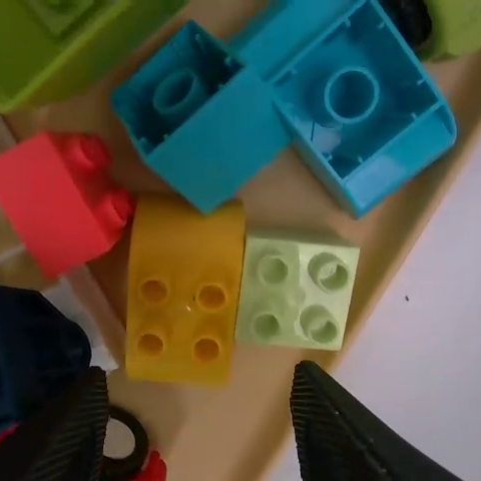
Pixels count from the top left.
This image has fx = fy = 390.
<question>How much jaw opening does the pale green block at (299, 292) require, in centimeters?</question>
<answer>3.1 centimeters</answer>
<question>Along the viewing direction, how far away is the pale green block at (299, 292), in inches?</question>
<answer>4.4 inches</answer>
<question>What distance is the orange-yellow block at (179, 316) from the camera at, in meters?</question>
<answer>0.113 meters</answer>
